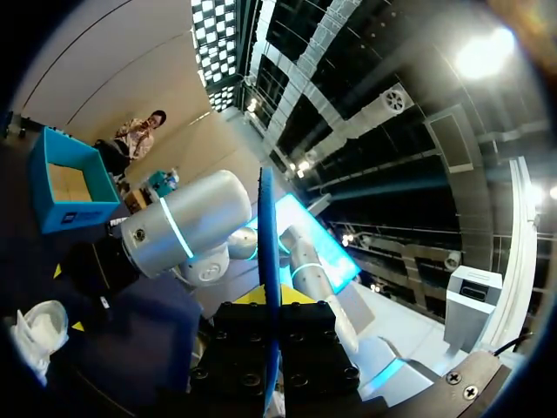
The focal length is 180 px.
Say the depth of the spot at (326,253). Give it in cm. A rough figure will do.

156 centimetres

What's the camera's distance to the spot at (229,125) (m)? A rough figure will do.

2.40 metres

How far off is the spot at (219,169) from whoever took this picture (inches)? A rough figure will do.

89 inches

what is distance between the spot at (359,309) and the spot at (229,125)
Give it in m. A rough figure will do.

3.16 metres

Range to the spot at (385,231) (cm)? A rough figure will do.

461 centimetres

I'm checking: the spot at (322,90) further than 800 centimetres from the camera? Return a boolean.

false

